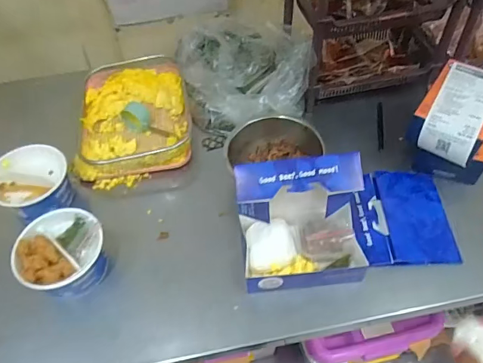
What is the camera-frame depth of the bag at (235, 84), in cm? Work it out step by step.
Edge pixels: (175, 59), (313, 59)
True size parallel to the image plane ≈ 27.5 cm
Size in pixels = 313 - 175 = 138 px
Focal length ≈ 420 px
Depth = focal length · true size / size in pixels = 420 · 27.5 / 138 = 83.7 cm
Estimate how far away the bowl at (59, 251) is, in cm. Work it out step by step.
Edge pixels: (10, 260), (107, 260)
True size parallel to the image plane ≈ 14.8 cm
Size in pixels = 107 - 10 = 97 px
Depth = focal length · true size / size in pixels = 420 · 14.8 / 97 = 64.1 cm
